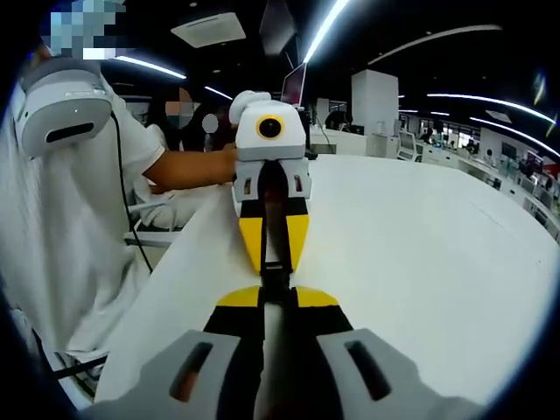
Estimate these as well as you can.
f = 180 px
- distance from camera to point <273, 150> (cm): 20.1
- point <292, 176> distance from viewpoint (cm): 19.9
- depth to point <364, 269> (cm): 14.8
